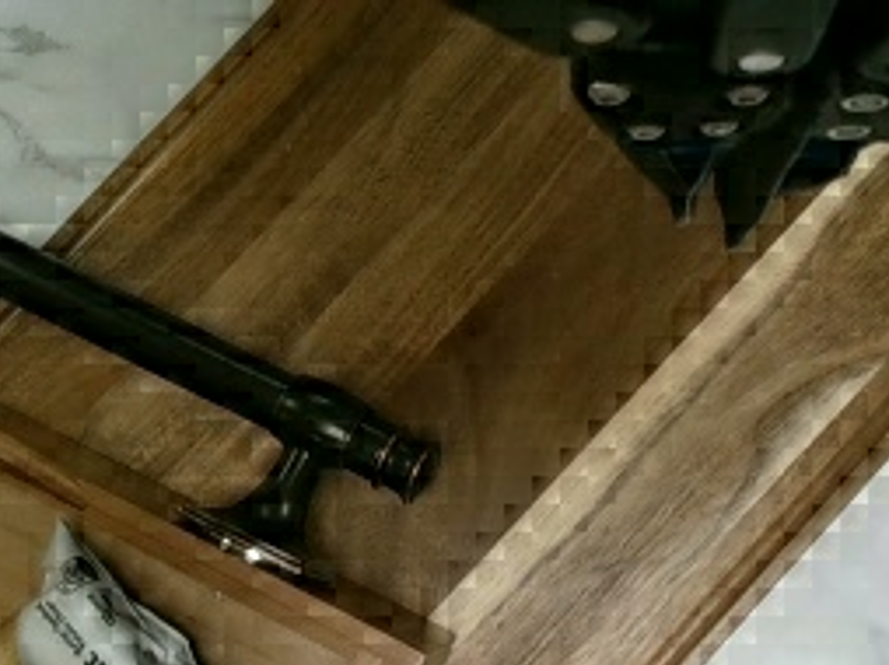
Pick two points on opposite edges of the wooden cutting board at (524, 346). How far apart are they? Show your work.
Actual size ≈ 31.1 cm
Endpoints: (217, 66), (776, 575)
Size in pixels = √((776 − 217)² + (575 − 66)²) = 756 px
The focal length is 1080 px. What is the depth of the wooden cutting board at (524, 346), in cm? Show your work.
Depth = focal length × actual size ÷ size in pixels = 1080 × 31.1 ÷ 756 = 44.4 cm
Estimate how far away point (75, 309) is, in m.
0.379
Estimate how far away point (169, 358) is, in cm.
37.6
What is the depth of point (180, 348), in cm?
37.6
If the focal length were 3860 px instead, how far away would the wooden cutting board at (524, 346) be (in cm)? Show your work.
Depth = focal length × actual size ÷ size in pixels = 3860 × 31.1 ÷ 756 = 158.8 cm
